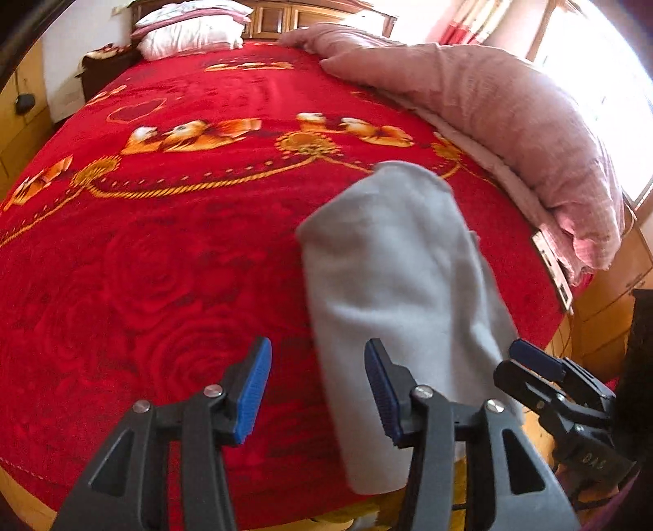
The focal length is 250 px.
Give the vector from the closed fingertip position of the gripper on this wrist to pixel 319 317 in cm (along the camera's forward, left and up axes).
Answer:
(2.1, -0.2, 1.1)

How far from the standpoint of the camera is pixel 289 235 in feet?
0.671

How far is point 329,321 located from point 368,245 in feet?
0.173

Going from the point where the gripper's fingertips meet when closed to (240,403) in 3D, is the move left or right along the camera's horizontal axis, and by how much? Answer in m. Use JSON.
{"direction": "left", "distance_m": 0.025}

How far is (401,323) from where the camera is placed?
140 millimetres

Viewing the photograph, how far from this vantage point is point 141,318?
0.143 meters

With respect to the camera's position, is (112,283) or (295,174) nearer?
(112,283)

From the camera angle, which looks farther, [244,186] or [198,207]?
[244,186]

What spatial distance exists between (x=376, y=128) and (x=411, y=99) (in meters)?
0.253

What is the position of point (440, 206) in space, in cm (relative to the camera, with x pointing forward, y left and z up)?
(17.1, -9.7, 5.6)

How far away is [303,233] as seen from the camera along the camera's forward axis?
17.5 centimetres

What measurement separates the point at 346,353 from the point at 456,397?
0.083 meters

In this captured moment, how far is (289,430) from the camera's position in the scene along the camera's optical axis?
0.433 feet

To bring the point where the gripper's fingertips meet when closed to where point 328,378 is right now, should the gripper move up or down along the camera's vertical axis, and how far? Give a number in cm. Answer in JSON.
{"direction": "down", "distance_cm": 2.2}

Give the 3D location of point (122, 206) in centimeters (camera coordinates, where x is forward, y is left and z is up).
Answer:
(18.7, 19.3, 7.3)

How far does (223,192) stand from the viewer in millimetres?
217

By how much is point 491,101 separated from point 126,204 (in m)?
0.633

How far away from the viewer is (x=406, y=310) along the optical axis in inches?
5.69

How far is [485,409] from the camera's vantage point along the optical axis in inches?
2.37

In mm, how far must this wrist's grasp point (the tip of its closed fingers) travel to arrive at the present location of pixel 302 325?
39

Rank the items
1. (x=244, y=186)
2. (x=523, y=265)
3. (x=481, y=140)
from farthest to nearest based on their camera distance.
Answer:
(x=481, y=140) → (x=523, y=265) → (x=244, y=186)

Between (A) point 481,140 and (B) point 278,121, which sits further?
(A) point 481,140

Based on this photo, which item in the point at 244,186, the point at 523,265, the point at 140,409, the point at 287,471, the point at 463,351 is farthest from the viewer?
the point at 523,265

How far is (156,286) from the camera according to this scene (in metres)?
0.157

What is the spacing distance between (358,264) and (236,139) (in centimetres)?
24.8

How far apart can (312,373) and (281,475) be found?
2.80 inches

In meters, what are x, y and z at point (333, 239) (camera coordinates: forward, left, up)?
(0.162, -0.011, 0.026)
